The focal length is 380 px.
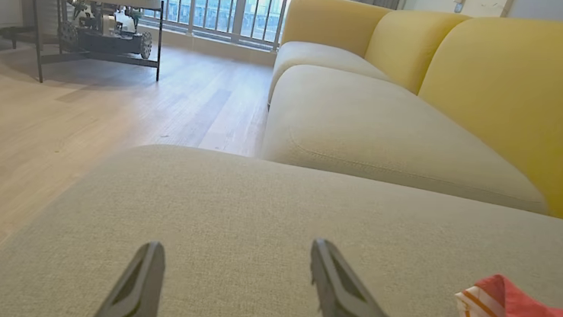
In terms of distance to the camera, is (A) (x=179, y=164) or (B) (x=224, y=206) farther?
(A) (x=179, y=164)

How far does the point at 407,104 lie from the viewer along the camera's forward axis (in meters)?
1.18

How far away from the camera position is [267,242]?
33.2cm

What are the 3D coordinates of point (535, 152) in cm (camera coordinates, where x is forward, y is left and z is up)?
(91.7, -57.6, 1.0)

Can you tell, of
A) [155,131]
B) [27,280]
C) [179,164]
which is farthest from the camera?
[155,131]

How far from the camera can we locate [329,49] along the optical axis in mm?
2334

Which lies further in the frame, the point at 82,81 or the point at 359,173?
the point at 82,81

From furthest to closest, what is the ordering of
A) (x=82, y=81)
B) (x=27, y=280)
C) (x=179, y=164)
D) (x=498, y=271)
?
(x=82, y=81) → (x=179, y=164) → (x=498, y=271) → (x=27, y=280)

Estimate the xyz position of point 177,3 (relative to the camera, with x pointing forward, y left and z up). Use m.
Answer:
(3.827, 1.057, 1.576)

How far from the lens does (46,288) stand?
243 millimetres

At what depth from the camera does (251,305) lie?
25.9 cm

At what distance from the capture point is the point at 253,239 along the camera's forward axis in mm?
332

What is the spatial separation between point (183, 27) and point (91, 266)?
13.205ft

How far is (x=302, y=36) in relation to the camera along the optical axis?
2.71 meters

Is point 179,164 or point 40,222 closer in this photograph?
point 40,222

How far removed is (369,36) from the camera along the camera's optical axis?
2.63 m

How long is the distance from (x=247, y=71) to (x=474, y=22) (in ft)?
6.24

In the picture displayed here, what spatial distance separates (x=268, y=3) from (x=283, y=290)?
391.4 centimetres

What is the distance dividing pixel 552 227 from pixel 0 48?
289.2 cm

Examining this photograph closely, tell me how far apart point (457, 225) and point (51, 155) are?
4.024ft

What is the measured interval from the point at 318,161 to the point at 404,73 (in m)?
1.32

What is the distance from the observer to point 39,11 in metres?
2.23

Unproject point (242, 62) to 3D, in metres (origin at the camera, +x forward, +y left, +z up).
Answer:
(3.486, 0.363, 0.877)
